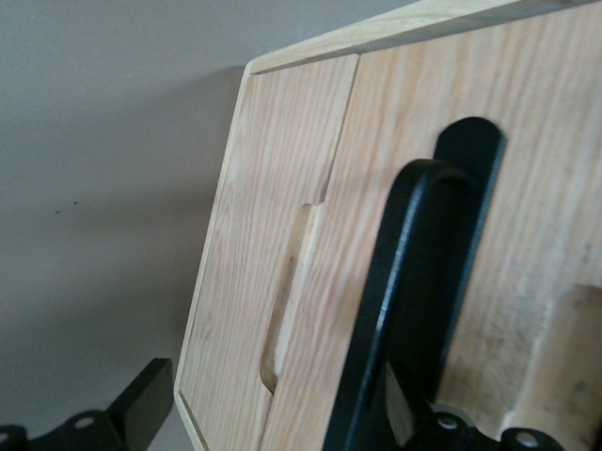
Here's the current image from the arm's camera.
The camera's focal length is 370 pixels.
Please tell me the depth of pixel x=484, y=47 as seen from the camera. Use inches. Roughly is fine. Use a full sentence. Relative to the camera, pixel x=484, y=47 sits at a depth of 5 inches.
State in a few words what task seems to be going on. Opening a wooden cabinet or box
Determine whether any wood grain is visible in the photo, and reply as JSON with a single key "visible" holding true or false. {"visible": true}
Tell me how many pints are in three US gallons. There are 24 US pints in three US gallons.
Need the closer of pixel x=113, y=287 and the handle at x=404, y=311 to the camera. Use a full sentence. Between pixel x=113, y=287 and the handle at x=404, y=311, the one that comes first in depth is the handle at x=404, y=311.
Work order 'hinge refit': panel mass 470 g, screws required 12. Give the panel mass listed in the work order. 470 g
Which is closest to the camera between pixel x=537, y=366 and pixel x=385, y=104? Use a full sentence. From the camera's viewpoint, the closer of pixel x=537, y=366 and pixel x=385, y=104 is pixel x=537, y=366.
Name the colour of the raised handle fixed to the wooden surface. Black
